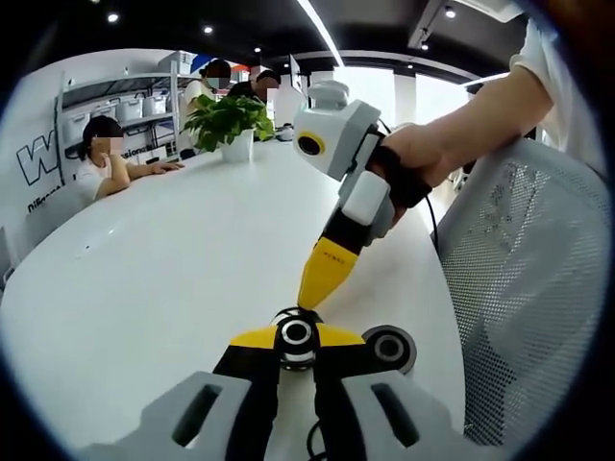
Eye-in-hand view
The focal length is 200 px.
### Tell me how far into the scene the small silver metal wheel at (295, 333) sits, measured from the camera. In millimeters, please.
122

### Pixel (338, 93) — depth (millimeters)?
144

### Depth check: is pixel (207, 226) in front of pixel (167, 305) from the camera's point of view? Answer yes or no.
no

